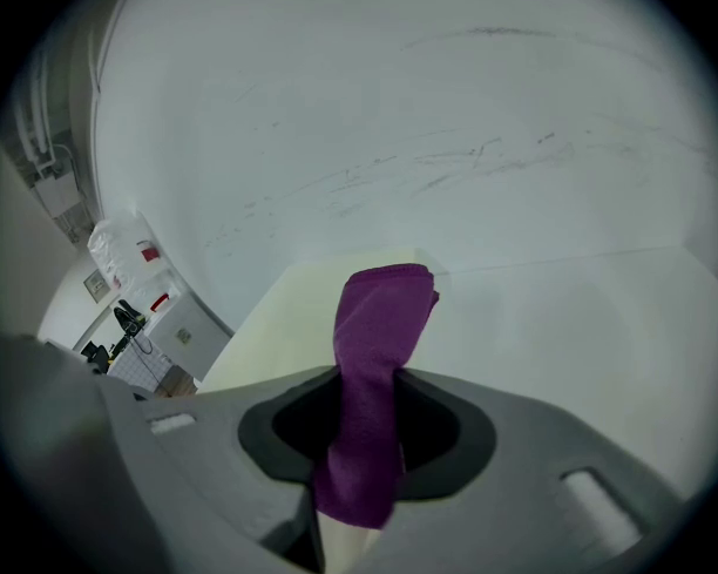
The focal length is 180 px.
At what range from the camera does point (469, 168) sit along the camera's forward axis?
0.533 feet

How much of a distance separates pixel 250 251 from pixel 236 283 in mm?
178

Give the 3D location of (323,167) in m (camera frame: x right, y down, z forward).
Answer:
(-0.050, -0.164, 0.212)

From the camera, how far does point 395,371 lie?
96mm

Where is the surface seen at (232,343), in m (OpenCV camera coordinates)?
(-0.181, 0.082, 0.218)

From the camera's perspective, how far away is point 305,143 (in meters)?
0.195

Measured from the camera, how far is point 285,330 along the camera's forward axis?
206 millimetres

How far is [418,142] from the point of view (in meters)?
0.163

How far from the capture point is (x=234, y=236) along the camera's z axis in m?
0.353

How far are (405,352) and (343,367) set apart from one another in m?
0.038

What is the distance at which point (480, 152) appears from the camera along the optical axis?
0.146 metres

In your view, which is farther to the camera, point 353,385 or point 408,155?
point 408,155

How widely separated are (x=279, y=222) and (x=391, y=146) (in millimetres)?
222

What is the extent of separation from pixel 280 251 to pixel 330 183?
178mm

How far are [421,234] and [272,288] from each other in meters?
0.263

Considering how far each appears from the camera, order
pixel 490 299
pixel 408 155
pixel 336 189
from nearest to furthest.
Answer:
pixel 408 155 < pixel 490 299 < pixel 336 189

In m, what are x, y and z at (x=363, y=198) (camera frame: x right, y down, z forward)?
(0.005, -0.121, 0.228)

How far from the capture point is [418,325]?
10.5 cm

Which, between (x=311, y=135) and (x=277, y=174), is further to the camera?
(x=277, y=174)

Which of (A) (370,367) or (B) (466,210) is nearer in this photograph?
(A) (370,367)

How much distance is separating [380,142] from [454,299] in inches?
8.82

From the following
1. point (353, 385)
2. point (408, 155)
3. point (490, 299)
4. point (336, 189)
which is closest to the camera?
point (353, 385)

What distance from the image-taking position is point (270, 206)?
0.276 meters
